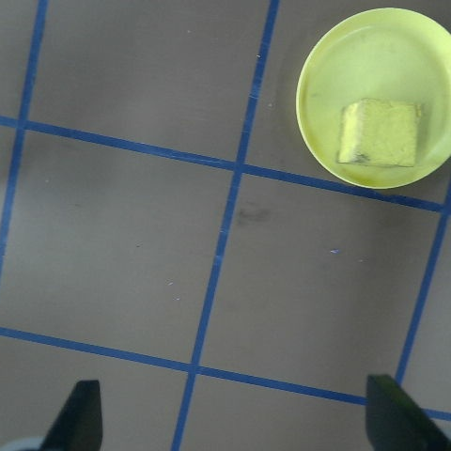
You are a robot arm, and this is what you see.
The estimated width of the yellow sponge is 70 millimeters.
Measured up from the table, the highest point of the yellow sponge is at 68 millimeters.
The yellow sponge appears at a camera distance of 413 millimeters.
